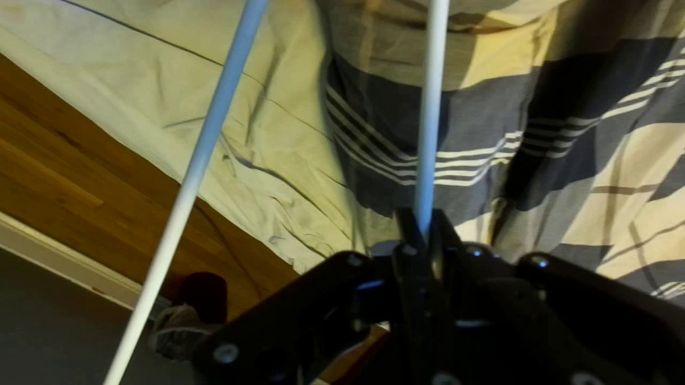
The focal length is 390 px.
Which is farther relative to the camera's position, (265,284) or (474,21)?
(265,284)

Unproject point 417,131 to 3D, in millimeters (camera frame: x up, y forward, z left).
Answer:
(50, 311, -57)

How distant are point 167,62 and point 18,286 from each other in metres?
1.325

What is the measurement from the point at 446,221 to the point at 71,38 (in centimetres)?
38.3

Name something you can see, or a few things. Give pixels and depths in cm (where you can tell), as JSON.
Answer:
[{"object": "sheet", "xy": [278, 177], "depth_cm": 47.3}, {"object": "hanger", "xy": [201, 152]}]

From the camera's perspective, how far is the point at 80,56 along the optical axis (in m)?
0.367

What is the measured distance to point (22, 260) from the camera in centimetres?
133.1

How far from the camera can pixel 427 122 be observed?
15.9cm

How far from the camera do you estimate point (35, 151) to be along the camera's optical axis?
3.919ft

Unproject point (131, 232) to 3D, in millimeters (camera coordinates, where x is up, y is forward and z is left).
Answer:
(-142, 1435, 780)

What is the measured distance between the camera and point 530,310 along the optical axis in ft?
0.300

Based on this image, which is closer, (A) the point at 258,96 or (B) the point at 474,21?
(B) the point at 474,21

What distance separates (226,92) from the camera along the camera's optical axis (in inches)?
6.24

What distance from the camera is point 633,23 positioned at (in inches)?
11.40

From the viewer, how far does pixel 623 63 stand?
29.6 centimetres

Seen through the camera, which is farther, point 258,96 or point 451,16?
point 258,96

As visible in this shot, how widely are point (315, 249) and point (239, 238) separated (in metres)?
1.006

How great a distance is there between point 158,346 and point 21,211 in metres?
0.657
